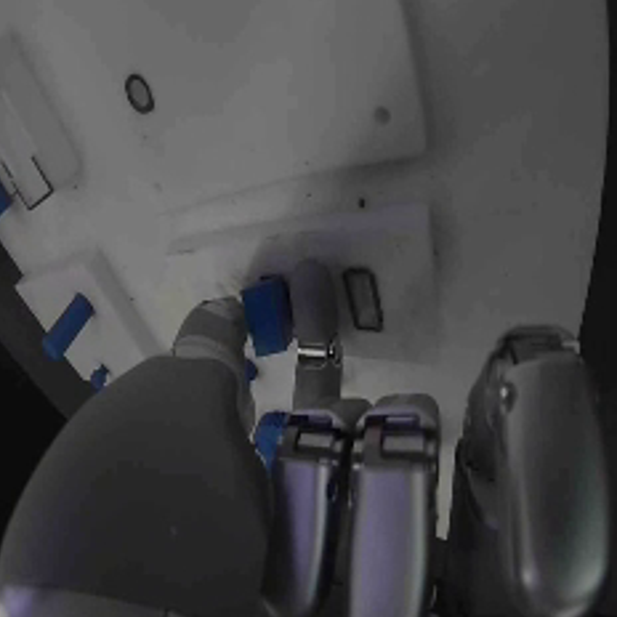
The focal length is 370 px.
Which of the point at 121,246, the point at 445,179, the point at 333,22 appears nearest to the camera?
the point at 333,22

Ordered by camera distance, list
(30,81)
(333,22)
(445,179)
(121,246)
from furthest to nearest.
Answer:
(121,246) > (30,81) > (445,179) > (333,22)

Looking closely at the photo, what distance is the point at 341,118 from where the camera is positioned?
9.7cm

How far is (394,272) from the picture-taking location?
12.0cm

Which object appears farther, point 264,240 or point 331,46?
point 264,240

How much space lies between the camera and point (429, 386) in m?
0.157

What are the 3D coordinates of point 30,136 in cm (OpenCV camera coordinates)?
(-12.5, -6.9, 13.0)

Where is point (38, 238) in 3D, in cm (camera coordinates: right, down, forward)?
(-19.1, -4.7, 21.3)

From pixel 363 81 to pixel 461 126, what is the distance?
0.095 feet

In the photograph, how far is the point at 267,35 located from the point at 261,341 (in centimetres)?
8.6

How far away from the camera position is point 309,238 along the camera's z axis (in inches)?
4.95

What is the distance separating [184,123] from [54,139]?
0.083 meters

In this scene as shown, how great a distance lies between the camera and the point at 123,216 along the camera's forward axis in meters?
0.168

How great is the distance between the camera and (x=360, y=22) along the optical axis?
0.265 feet

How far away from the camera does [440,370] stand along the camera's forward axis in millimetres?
149

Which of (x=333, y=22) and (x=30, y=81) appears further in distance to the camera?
(x=30, y=81)

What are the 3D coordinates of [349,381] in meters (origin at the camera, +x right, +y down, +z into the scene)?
(0.021, 0.029, 0.179)

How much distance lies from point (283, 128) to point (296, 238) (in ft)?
0.107

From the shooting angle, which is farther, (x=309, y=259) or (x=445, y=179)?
(x=309, y=259)

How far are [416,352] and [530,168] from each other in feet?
0.221

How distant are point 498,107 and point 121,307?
0.210 m

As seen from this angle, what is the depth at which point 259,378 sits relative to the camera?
8.33 inches

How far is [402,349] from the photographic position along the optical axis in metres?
0.139
